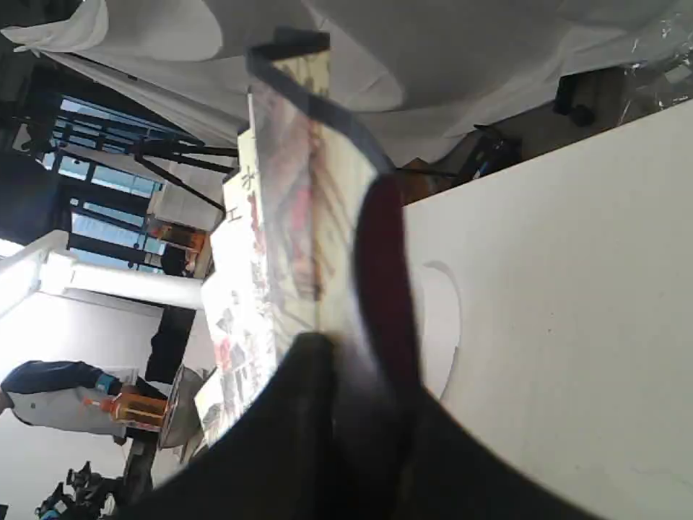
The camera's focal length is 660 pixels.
Looking at this photo, what's the depth of the lamp post at x=119, y=282? Answer: approximately 0.497 meters
Checking: how far is the spot at x=649, y=380 from my camera right now? Answer: approximately 0.335 meters
What's the depth to the spot at x=570, y=387? Answer: approximately 0.391 meters
I'd like to know the distance between the lamp post at x=119, y=282 and the spot at x=614, y=295. Answer: approximately 0.346 meters
which of the spot at x=590, y=312 and the spot at x=617, y=92 does the camera see from farther away Answer: the spot at x=617, y=92
Distance between the spot at x=649, y=380 and the spot at x=590, y=312 please Answer: approximately 0.062 meters
